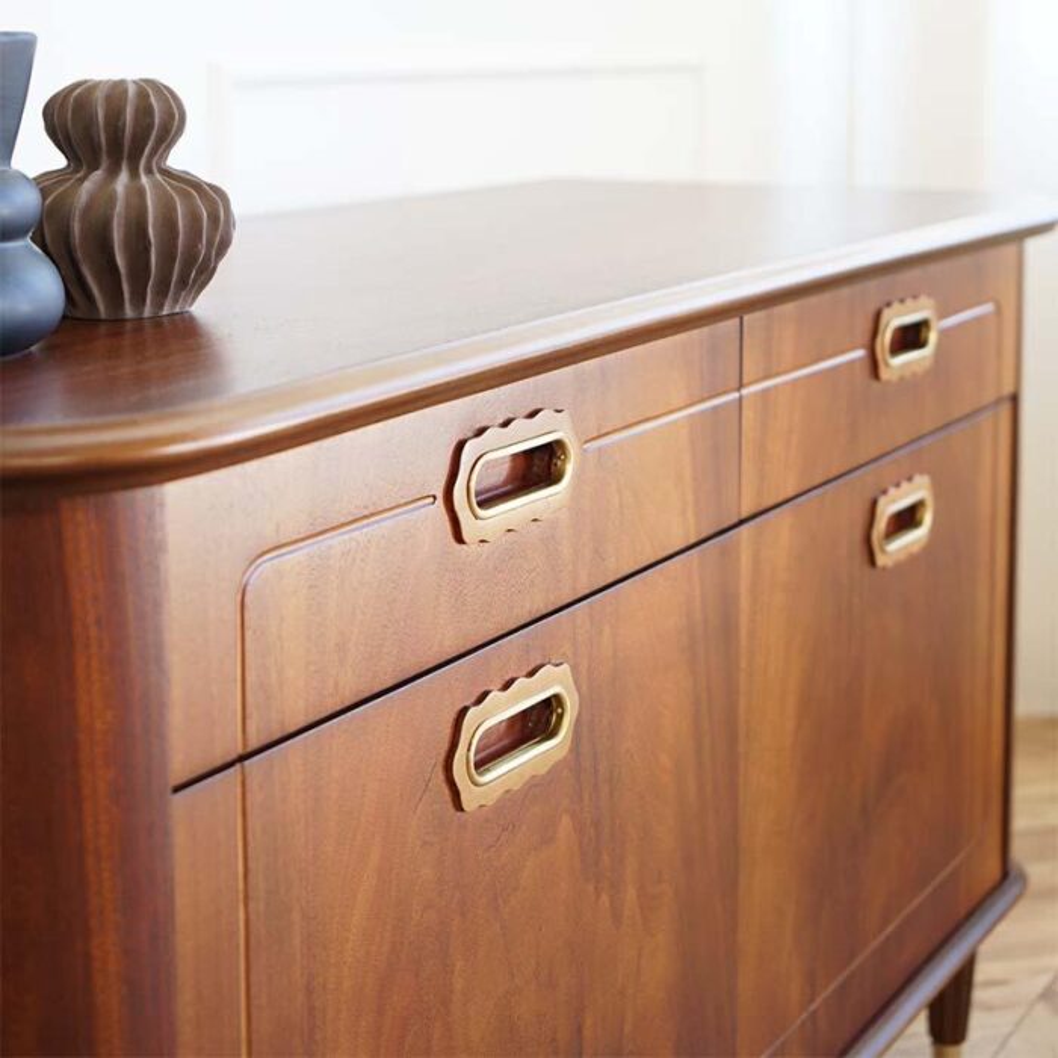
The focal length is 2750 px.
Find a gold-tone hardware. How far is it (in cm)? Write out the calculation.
Position in the image: (525, 753)
Edge pixels: (460, 803), (572, 673)
Size in the image = √((572 - 460)² + (803 - 673)²) = 172 px
True size ≈ 10.6 cm
Distance from the camera = focal length × true size / size in the image = 2750 × 10.6 / 172 = 169.5 cm
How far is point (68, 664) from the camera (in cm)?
141.0
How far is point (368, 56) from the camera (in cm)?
251.4
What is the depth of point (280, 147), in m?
2.425
